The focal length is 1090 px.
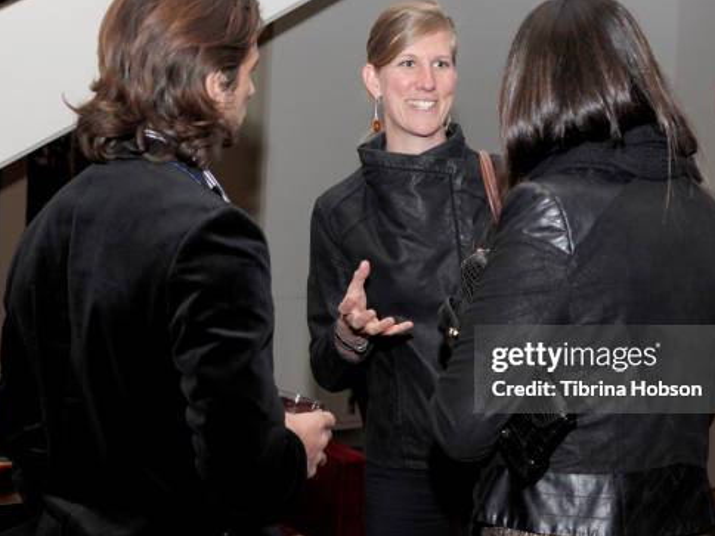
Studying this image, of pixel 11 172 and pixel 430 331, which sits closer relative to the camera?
pixel 430 331

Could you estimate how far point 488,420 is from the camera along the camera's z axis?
4.83 feet

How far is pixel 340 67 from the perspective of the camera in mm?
6687

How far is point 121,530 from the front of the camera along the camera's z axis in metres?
1.47

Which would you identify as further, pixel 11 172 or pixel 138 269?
pixel 11 172

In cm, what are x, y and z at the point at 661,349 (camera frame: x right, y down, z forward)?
(42, 11, 152)

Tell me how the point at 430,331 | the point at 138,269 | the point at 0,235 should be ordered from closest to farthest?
the point at 138,269 → the point at 430,331 → the point at 0,235

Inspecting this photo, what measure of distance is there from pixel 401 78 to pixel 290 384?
4271 mm

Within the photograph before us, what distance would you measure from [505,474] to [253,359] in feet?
1.30

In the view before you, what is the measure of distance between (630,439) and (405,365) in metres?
0.91

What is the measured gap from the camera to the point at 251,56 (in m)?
1.59

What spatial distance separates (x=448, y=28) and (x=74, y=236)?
53.4 inches

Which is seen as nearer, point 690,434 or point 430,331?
point 690,434

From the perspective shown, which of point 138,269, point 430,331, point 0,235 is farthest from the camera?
point 0,235

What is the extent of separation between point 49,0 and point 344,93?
9.62ft

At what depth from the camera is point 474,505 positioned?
5.18ft

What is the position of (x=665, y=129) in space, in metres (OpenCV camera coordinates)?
(0.43, -0.19, 1.50)

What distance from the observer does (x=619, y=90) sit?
1.48 metres

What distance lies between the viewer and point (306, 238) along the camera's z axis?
6.69m

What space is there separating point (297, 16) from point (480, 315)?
17.6ft

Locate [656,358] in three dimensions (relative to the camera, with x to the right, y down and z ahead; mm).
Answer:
(417, 126, 1514)

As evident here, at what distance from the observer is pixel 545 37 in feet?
4.98

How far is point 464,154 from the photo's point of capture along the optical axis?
249cm
